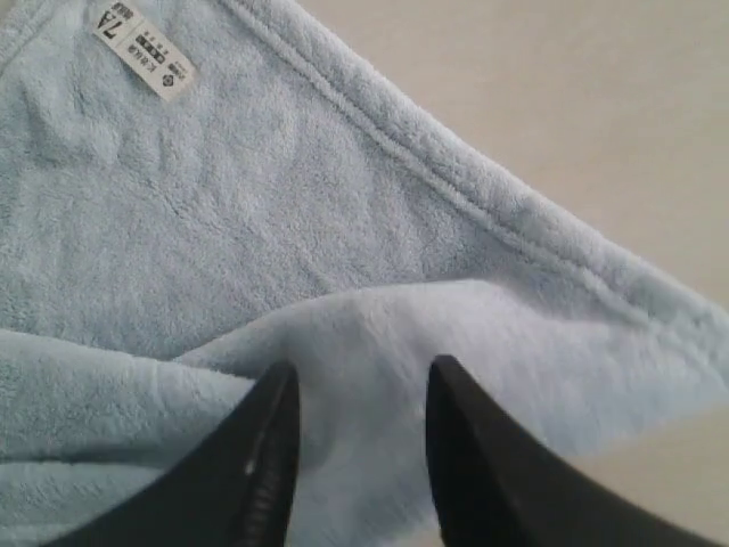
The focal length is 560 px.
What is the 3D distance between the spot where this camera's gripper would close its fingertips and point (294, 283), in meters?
0.106

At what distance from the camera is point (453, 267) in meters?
0.210

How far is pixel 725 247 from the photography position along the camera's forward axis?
0.191 metres

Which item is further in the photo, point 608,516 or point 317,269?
point 317,269

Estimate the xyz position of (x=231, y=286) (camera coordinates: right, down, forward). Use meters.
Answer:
(-0.053, 0.015, 0.226)

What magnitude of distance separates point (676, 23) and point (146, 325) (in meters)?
0.235

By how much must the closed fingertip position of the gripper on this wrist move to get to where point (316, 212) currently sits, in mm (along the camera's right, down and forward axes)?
(-18, -46, 103)

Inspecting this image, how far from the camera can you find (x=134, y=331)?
231 millimetres

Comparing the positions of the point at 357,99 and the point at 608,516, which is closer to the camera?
the point at 608,516

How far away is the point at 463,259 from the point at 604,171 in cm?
6.0

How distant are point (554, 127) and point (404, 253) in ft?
0.242

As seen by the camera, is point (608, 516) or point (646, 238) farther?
point (646, 238)

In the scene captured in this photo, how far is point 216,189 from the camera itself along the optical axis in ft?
0.766

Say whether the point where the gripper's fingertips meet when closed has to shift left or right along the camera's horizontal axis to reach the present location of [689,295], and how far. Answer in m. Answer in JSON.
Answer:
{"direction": "right", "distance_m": 0.107}

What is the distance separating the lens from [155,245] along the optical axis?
23.5 centimetres

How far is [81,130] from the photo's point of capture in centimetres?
25.4

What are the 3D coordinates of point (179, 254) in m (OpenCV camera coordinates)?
(-0.076, 0.002, 0.233)

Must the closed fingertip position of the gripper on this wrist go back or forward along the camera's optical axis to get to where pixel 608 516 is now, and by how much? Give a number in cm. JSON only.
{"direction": "back", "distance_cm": 5.6}

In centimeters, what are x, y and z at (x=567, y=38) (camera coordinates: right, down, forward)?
(7.8, -8.1, 21.7)

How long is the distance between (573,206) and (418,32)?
0.094 m

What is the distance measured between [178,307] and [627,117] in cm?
18.8

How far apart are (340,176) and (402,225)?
3.3 cm

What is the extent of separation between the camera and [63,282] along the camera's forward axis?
0.239 metres

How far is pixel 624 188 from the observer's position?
8.02 inches

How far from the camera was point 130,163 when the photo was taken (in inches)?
9.60
